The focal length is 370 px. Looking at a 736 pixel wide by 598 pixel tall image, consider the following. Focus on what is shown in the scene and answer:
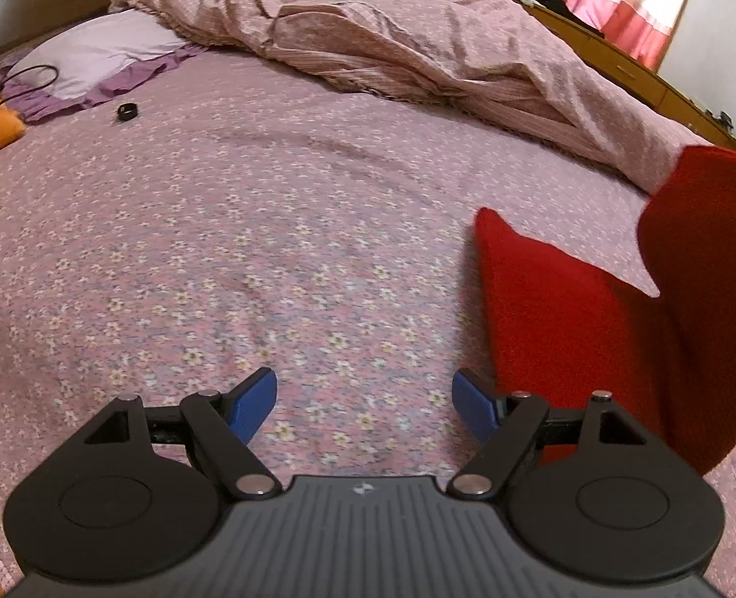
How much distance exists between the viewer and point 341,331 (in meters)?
0.23

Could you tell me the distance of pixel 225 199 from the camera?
0.953ft

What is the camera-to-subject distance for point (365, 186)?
1.141ft

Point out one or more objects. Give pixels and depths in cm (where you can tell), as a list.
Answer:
- lilac pillow (95, 54): 39.2 cm
- flowered bedsheet (267, 256): 26.1 cm
- small black ring (127, 112)
- crumpled pink quilt (415, 44): 48.5 cm

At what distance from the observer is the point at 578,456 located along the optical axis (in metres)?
0.06

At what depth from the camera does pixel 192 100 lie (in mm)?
406

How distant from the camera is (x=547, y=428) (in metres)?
0.09

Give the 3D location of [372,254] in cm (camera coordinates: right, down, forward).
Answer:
(0.3, -3.4, 28.3)

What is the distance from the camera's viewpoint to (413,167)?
1.251ft

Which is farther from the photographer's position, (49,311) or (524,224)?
(524,224)

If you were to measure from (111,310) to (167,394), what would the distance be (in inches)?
2.94

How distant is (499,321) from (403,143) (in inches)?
11.41

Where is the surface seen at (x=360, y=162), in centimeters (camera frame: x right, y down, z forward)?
(-0.8, -14.6, 37.4)

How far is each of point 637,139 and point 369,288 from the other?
1.976 ft

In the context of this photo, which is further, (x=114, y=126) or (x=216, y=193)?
(x=114, y=126)

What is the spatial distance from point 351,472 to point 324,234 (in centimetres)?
18.1

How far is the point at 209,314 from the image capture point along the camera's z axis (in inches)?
8.63

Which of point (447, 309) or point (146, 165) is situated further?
point (146, 165)
